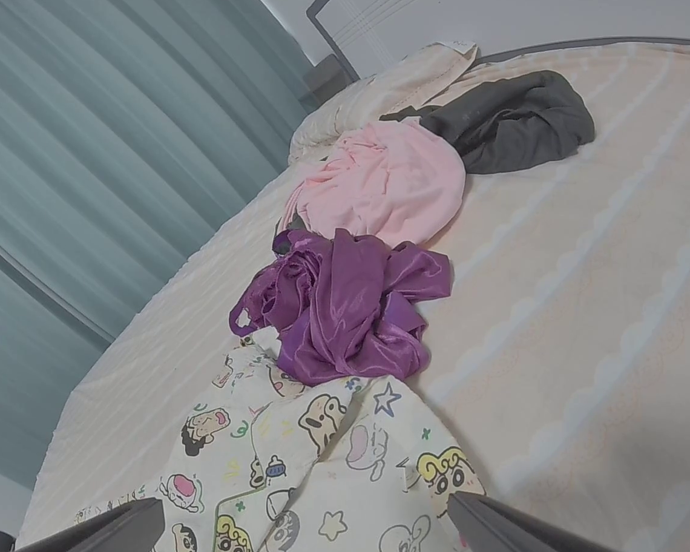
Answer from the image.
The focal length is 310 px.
**Find the distance between pixel (127, 411) and the camera.
a: 50 centimeters
b: 106 centimeters
c: 24 centimeters**
a

**What's the distance from my viewpoint to pixel (504, 112)?
a: 23 centimeters
b: 36 centimeters
c: 88 centimeters
d: 57 centimeters**
b

**Going by depth from the camera, is pixel (265, 106) the nearer one relative to pixel (529, 489)?
a: Yes
b: No**
b

**Camera distance of pixel (88, 92)?
a: 105 centimeters
b: 463 centimeters
c: 975 centimeters
d: 220 centimeters**
a

**please estimate depth for pixel (344, 506)
a: 30 centimeters
b: 17 centimeters**
b

**What's the as-the-crow-flies distance from pixel (265, 106) to pixel (103, 439)?
a: 157 centimeters
b: 75 centimeters**
a

